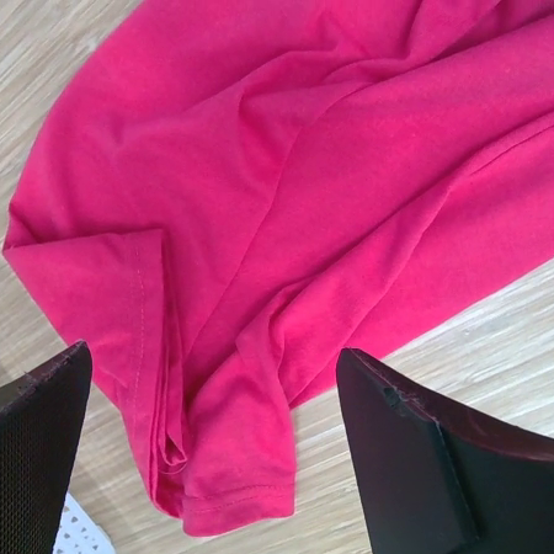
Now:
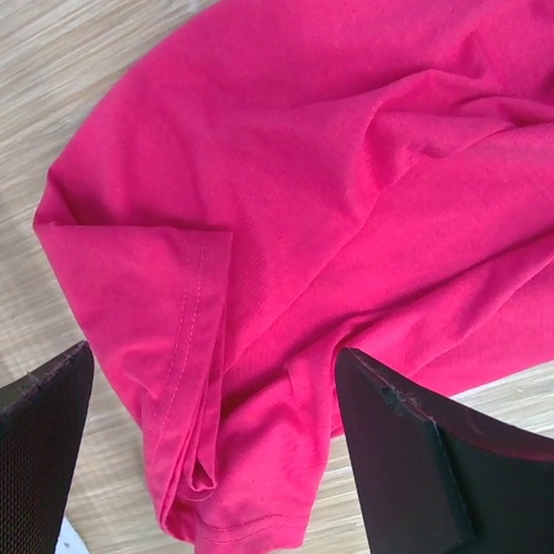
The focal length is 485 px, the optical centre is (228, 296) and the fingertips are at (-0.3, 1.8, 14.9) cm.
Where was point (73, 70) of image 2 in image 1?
[13, 120]
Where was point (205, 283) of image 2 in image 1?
[145, 277]
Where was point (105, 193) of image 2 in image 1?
[53, 214]
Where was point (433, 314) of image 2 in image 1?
[352, 271]
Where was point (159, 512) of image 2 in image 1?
[149, 491]
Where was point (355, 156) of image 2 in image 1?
[238, 141]
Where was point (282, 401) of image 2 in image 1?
[239, 375]
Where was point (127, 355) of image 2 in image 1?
[97, 350]
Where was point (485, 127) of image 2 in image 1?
[338, 91]
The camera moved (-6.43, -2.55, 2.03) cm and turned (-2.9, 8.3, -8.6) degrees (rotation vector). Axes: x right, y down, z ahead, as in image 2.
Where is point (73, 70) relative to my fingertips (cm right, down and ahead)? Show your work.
Same point in image 1: (13, 120)
Lens distortion: small
Without the rotation = (13, 120) rotated by (2.9, -8.3, 8.6) degrees = (-49, 38)
Parallax in x = -49 − 73 = -122 px
Pixels from centre = -49 − 228 = -277 px
Depth = (focal length × move right − pixels from centre × move ahead) ÷ parallax = (485 × (-6.43) − (-277) × 2.03) ÷ (-122) = (-3118.55 − (-562.31)) ÷ (-122) = -2556.24 ÷ (-122) = 21.0 cm
Right of the camera = (x − centre x) × depth ÷ focal length = (73 − 228) × 21.0 ÷ 485 = -6.7 cm
Down from the camera = (y − centre y) × depth ÷ focal length = (70 − 296) × 21.0 ÷ 485 = -9.8 cm
Offset = (right, down, depth) − fingertips = (-6.7, -9.8, 21.0) − (-0.3, 1.8, 14.9) = (-6.4, -11.6, 6.1) cm
Between the fingers? no
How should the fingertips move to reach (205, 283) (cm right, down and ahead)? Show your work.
Same point in image 1: (145, 277)
Lens distortion: small
Without the rotation = (145, 277) rotated by (2.9, -8.3, 8.6) degrees = (76, 233)
Parallax in x = 76 − 205 = -129 px
Pixels from centre = 76 − 228 = -152 px
Depth = (focal length × move right − pixels from centre × move ahead) ÷ parallax = (485 × (-6.43) − (-152) × 2.03) ÷ (-129) = (-3118.55 − (-308.56)) ÷ (-129) = -2809.99 ÷ (-129) = 21.8 cm
Right of the camera = (x − centre x) × depth ÷ focal length = (205 − 228) × 21.8 ÷ 485 = -1.0 cm
Down from the camera = (y − centre y) × depth ÷ focal length = (283 − 296) × 21.8 ÷ 485 = -0.6 cm
Offset = (right, down, depth) − fingertips = (-1.0, -0.6, 21.8) − (-0.3, 1.8, 14.9) = (-0.7, -2.4, 6.9) cm
Between the fingers? no
